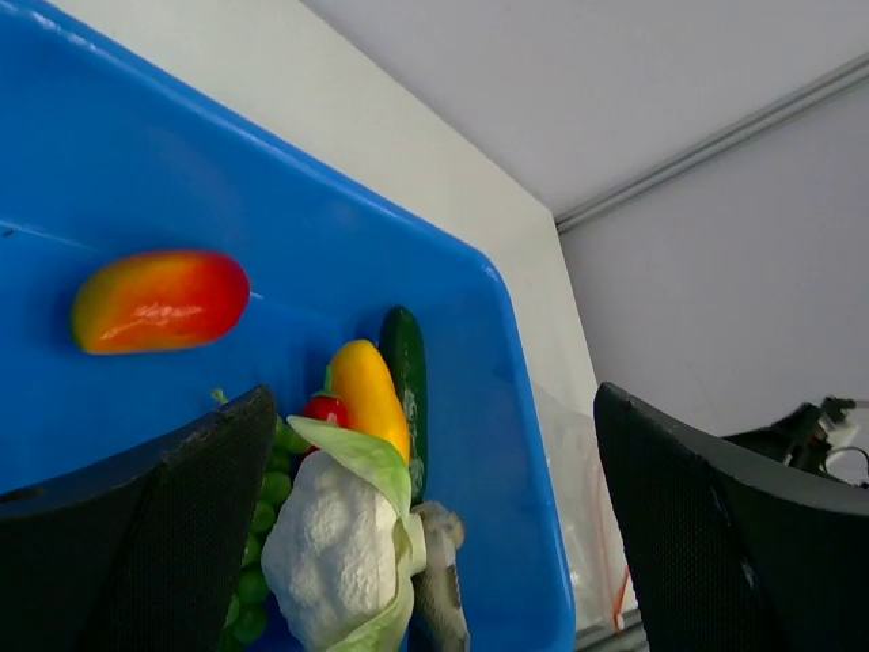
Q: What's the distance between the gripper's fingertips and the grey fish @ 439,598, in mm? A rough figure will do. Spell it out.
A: One hundred eighty-three millimetres
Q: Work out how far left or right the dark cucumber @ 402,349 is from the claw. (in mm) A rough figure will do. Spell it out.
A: Left by twenty-six millimetres
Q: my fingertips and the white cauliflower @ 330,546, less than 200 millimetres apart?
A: Yes
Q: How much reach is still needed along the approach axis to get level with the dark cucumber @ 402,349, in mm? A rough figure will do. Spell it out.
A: One hundred eighty-one millimetres
